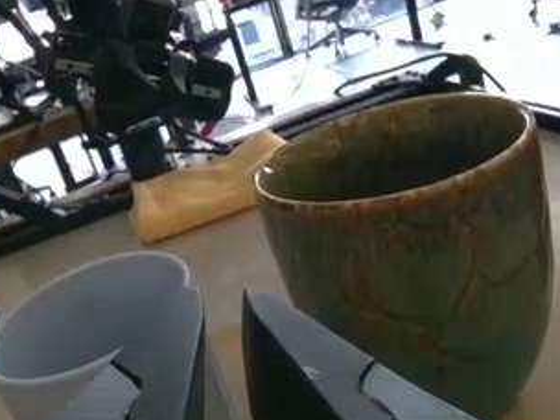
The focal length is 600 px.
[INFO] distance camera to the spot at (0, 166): 166.9 cm.
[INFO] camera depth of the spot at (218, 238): 57.9 cm.
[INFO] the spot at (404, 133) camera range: 27.2 cm.
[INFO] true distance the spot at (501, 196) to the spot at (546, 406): 10.2 cm.
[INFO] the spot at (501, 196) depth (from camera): 19.5 cm.
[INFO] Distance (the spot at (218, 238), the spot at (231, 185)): 8.6 cm.
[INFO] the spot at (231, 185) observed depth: 64.5 cm.
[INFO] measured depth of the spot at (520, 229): 20.3 cm.
